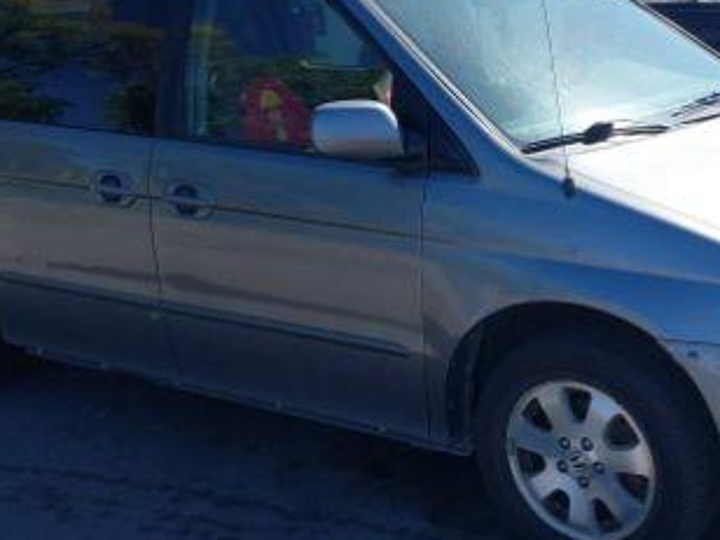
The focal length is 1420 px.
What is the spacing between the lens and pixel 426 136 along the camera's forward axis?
4284mm

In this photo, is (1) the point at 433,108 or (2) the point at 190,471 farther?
(2) the point at 190,471

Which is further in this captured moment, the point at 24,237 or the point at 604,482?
the point at 24,237

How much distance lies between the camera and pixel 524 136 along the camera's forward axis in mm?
4275

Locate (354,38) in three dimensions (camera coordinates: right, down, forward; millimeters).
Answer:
(-18, -739, 4535)

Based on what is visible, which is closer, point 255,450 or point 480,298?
point 480,298

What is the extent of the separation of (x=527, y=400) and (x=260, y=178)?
1200 millimetres

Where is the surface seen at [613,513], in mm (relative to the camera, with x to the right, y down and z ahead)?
(725, 695, 4020)

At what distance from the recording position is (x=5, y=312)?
5.86m

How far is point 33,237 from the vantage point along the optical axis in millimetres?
5543

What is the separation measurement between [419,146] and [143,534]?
5.13ft

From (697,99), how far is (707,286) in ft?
4.36

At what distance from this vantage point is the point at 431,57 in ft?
14.5

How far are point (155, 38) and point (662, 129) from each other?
185 cm

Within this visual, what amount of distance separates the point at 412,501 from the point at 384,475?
25 cm

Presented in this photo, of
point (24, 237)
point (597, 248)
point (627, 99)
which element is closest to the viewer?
point (597, 248)

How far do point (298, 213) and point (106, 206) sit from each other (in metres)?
0.95

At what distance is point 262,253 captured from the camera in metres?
4.70

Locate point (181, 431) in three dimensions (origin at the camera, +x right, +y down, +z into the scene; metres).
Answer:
(-0.69, 0.63, 5.58)

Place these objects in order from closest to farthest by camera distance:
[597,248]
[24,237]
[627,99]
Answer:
[597,248]
[627,99]
[24,237]

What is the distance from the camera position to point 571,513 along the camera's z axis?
4112 mm

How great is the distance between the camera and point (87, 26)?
539cm

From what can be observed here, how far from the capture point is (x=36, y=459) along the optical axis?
17.7ft
